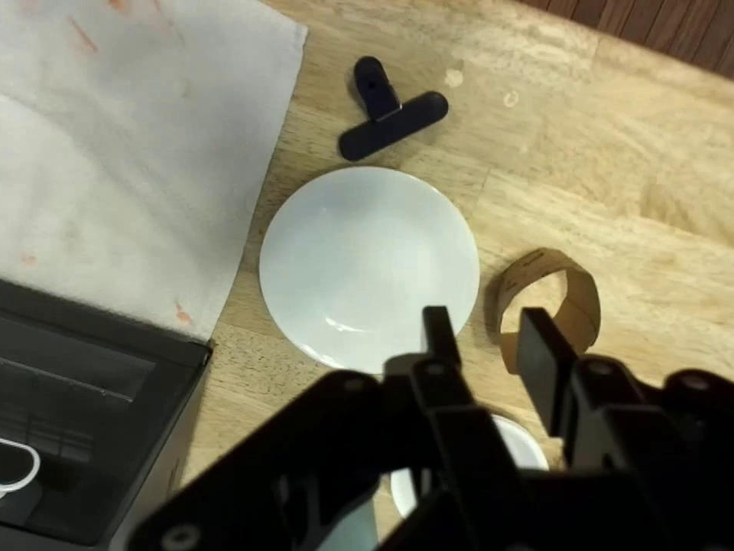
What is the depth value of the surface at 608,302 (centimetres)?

45.5 centimetres

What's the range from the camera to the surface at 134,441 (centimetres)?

37.3 centimetres

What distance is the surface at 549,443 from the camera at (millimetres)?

508 millimetres

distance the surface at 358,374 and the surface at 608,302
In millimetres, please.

388 millimetres

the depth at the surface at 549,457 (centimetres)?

51.4 centimetres

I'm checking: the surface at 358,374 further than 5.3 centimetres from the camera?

Yep

